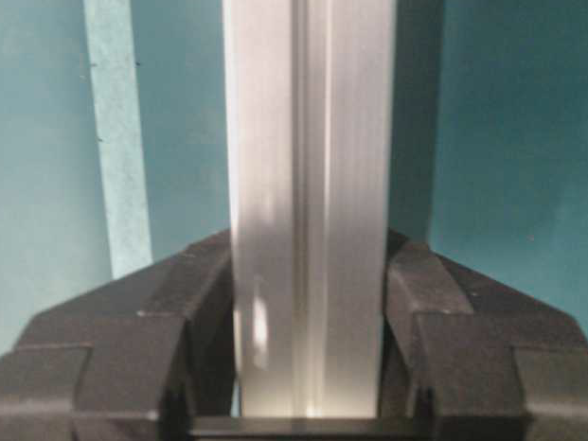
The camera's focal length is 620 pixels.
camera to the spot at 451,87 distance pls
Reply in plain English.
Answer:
Close to 16.5 centimetres.
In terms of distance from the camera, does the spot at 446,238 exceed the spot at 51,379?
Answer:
yes
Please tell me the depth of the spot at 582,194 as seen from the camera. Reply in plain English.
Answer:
17.5 centimetres or so.
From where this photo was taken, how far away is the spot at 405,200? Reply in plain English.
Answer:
That's 17.4 centimetres.
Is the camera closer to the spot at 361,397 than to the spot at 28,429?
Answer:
no
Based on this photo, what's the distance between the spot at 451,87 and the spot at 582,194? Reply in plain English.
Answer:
The distance is about 5.0 centimetres.
